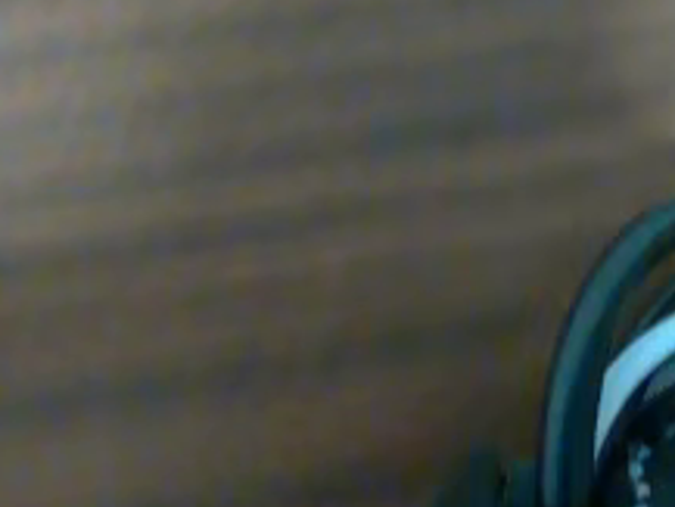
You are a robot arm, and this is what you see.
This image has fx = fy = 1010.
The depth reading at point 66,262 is 10.5cm.
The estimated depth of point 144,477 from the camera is 10.3cm.
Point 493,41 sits 10.7cm from the camera.
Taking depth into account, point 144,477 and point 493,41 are 5.5cm apart.
